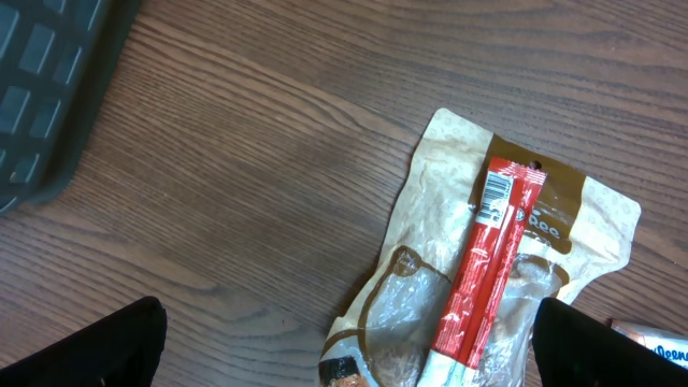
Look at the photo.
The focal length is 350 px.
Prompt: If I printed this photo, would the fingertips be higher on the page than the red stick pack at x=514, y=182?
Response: No.

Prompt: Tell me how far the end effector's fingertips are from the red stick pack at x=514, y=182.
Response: About 161 mm.

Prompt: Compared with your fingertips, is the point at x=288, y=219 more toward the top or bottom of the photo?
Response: Top.

